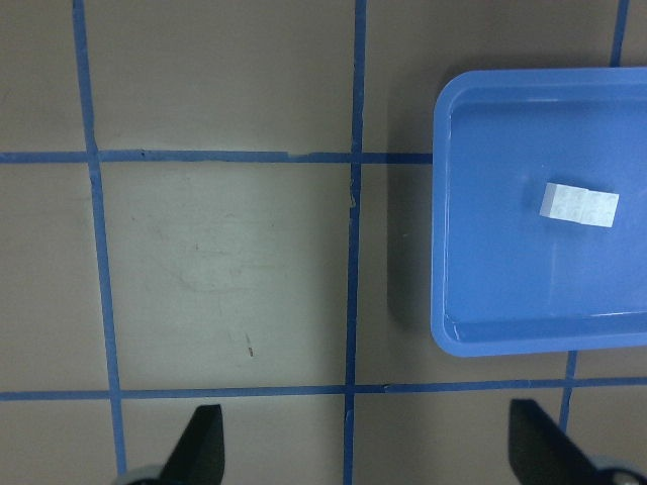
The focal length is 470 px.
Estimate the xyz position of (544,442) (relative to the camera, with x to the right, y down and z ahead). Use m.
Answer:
(0.057, 0.051, 0.121)

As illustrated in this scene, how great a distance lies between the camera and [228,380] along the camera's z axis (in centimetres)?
48.9

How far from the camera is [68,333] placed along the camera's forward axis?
46.7cm

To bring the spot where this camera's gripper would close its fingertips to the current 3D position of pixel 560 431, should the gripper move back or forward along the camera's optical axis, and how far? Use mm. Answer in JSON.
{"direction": "back", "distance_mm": 37}

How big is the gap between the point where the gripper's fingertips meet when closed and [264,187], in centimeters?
31.6

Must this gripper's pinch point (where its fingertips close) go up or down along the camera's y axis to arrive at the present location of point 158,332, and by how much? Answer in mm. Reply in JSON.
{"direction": "down", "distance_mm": 32}

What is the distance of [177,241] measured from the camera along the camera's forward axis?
45.3 cm

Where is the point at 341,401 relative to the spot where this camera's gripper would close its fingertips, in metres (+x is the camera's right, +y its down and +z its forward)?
(0.004, 0.111, 0.341)

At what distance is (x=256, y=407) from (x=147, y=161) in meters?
0.27

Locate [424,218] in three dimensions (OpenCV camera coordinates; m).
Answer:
(0.097, -0.025, 0.463)

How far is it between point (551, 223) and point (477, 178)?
92 millimetres

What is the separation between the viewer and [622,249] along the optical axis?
481 mm

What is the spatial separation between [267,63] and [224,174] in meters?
0.11

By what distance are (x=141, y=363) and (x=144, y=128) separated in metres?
0.23

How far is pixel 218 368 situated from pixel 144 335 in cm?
8.2

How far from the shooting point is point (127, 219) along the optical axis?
44.5 cm

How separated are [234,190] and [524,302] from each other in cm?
31.7

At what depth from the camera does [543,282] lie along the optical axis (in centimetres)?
48.4

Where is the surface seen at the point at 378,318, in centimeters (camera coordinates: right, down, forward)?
(5.4, 7.7, 48.3)

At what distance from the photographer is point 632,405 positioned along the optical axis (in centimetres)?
52.5

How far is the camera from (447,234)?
463mm

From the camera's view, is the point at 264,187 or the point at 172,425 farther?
the point at 172,425

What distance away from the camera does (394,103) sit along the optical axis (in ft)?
1.43
